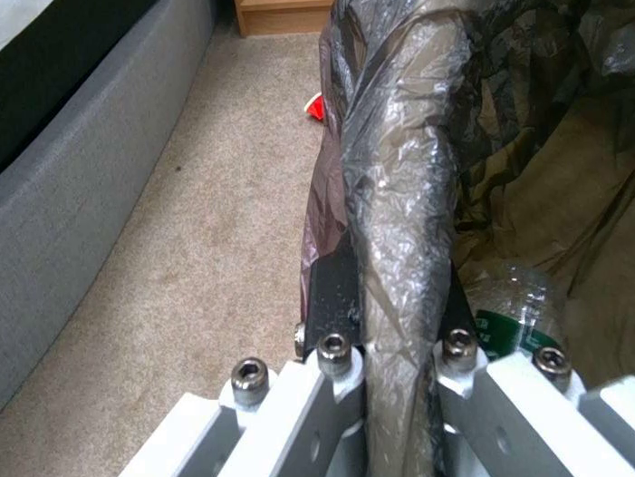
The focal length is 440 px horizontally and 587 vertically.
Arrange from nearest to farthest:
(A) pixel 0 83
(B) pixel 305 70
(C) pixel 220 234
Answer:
(A) pixel 0 83
(C) pixel 220 234
(B) pixel 305 70

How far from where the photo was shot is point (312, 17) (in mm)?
1072

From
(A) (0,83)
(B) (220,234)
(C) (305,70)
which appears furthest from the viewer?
(C) (305,70)

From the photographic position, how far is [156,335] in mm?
624

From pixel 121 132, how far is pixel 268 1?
1.647ft

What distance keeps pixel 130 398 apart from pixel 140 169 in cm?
32.5

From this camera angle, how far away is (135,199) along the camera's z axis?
2.537 feet

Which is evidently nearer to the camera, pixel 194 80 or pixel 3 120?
pixel 3 120

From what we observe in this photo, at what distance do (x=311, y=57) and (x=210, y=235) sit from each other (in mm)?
442

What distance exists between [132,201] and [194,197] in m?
0.10

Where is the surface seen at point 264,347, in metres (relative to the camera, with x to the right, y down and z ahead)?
(-0.069, 0.108, 0.593)

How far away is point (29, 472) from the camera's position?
1.779 feet

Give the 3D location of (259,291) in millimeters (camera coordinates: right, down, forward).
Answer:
(-83, 57, 643)

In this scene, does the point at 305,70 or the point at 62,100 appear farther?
the point at 305,70

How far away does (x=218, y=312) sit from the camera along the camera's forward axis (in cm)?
63.0

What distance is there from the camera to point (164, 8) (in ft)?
2.72

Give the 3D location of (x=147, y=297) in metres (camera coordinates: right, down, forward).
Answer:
(-0.251, 0.065, 0.666)

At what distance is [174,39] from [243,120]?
0.17 meters

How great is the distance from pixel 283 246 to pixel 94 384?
29.0 centimetres

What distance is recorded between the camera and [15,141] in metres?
0.59

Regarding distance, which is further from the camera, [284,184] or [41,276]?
[284,184]

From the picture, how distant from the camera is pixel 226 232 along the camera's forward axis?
716 mm

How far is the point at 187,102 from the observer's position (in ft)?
3.10
